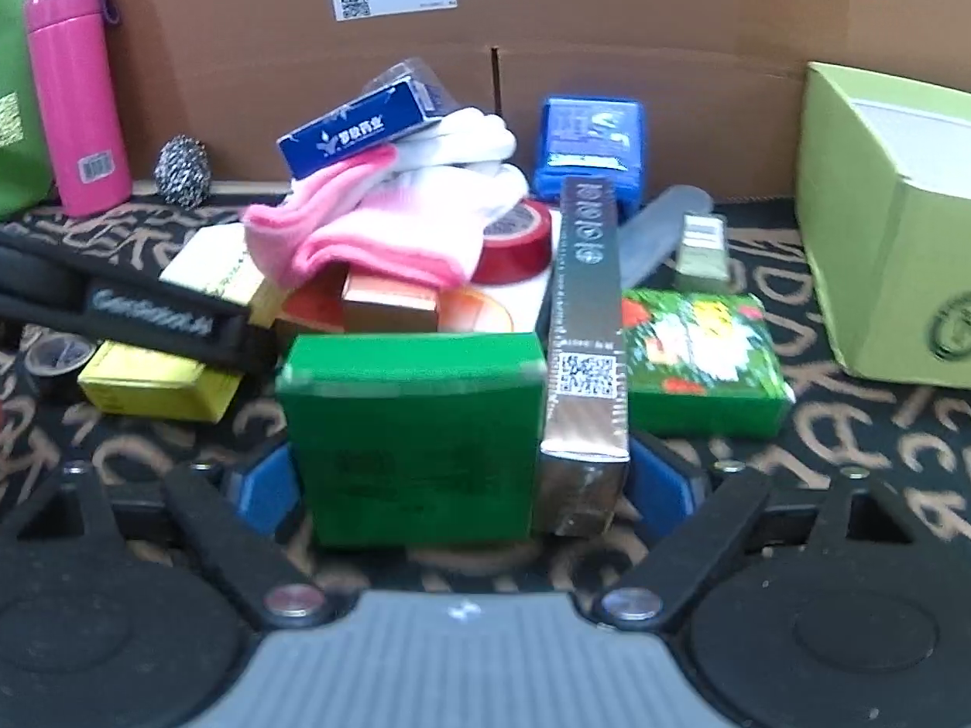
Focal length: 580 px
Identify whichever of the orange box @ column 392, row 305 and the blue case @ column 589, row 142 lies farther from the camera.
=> the blue case
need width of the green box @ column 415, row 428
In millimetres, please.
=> around 51mm
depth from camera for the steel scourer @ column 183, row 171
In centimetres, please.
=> around 36.3cm
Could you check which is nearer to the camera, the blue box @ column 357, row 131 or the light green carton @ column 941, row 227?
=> the light green carton
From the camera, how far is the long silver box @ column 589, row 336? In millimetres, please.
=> around 141mm
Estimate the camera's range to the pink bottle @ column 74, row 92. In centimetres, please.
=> around 34.3cm
